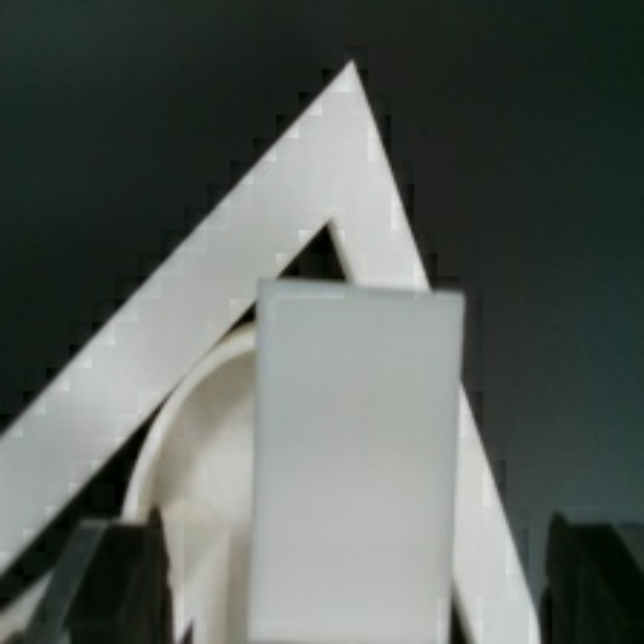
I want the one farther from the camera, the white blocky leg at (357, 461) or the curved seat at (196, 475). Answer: the curved seat
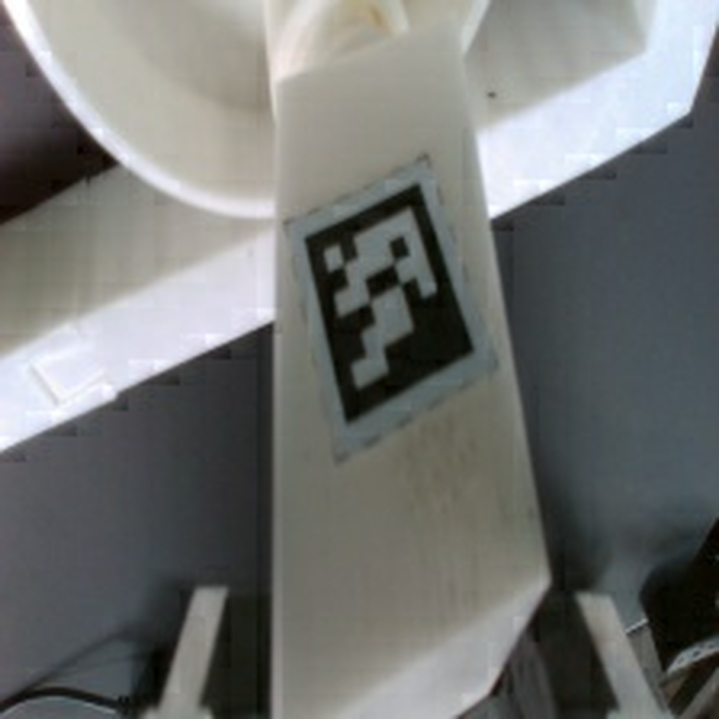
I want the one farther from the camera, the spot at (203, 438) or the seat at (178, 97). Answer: the spot at (203, 438)
